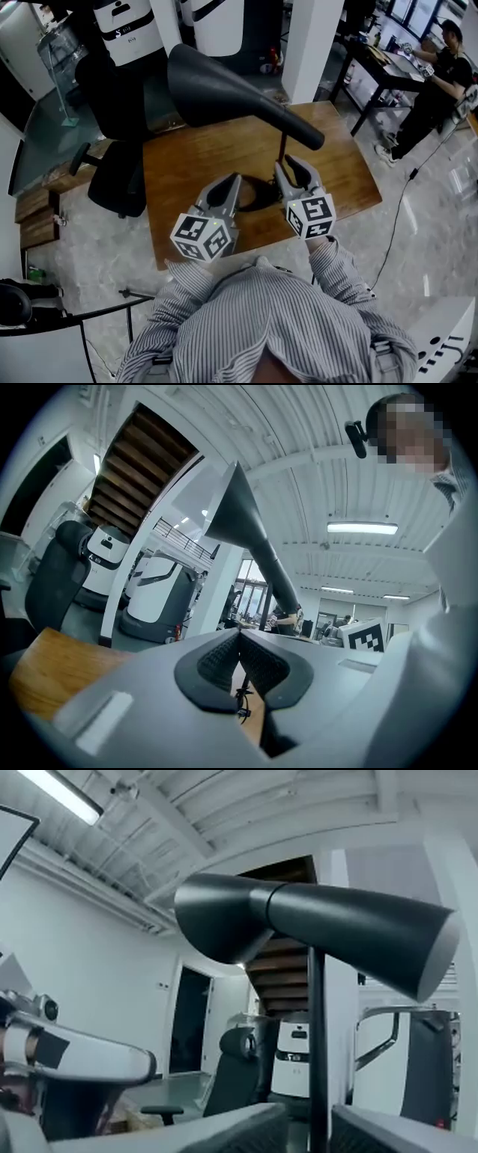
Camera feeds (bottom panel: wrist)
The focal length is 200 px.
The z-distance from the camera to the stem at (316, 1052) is 94 mm.
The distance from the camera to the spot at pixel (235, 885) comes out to 201 mm.
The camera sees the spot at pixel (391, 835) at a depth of 1174 mm.
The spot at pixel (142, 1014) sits 3067 mm from the camera.
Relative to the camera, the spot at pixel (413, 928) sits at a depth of 57 mm.
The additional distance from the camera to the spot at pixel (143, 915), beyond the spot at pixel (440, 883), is 2046 mm.
